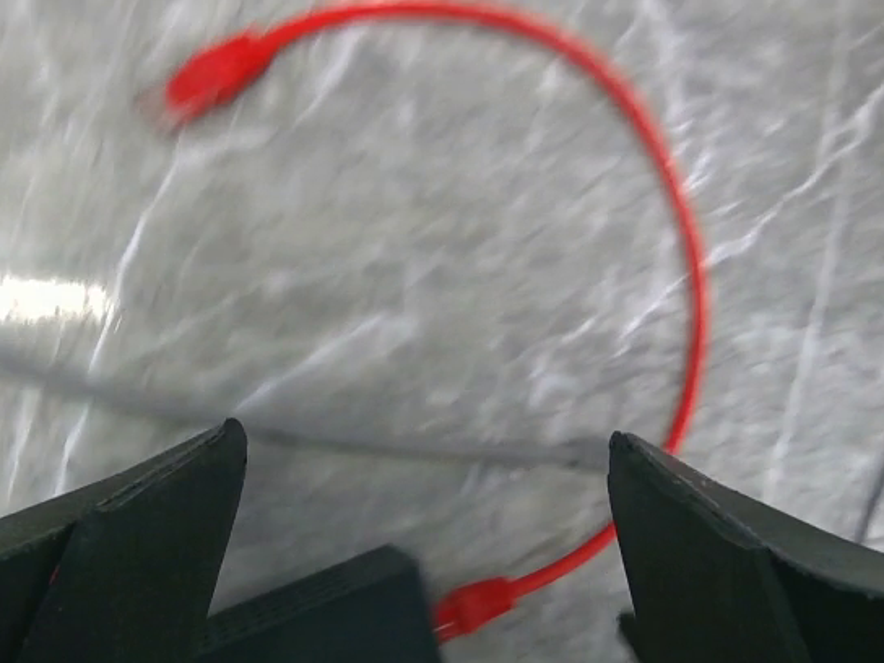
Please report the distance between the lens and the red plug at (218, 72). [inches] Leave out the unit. 7.2
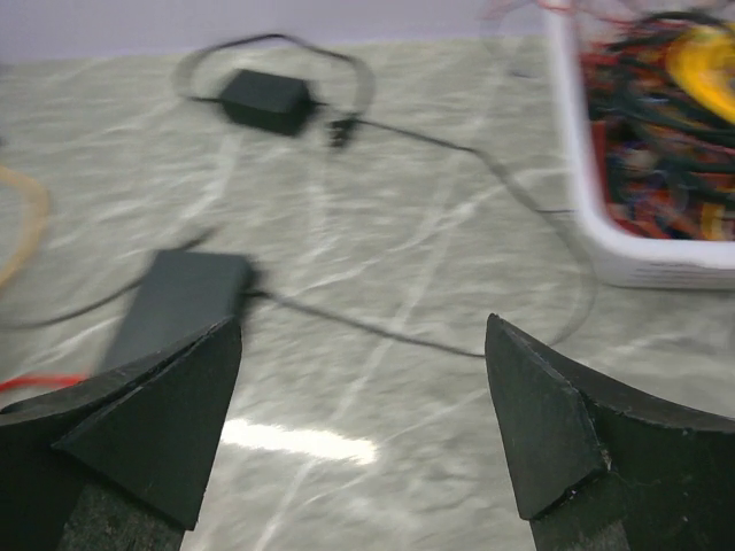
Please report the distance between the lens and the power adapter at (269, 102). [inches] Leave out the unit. 19.2
